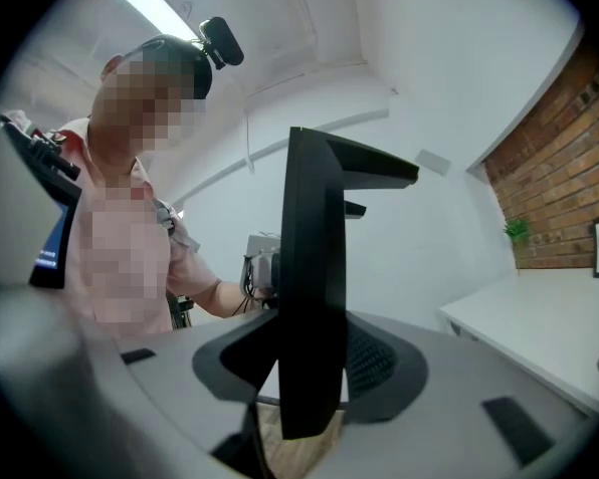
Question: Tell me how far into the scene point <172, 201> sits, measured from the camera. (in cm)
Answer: 164.7

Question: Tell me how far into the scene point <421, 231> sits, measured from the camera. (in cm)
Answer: 74.4

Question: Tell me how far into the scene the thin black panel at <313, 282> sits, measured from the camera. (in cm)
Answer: 9.2

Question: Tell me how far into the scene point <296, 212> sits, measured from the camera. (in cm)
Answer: 9.6

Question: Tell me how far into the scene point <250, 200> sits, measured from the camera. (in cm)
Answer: 120.3

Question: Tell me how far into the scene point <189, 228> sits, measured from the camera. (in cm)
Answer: 148.9

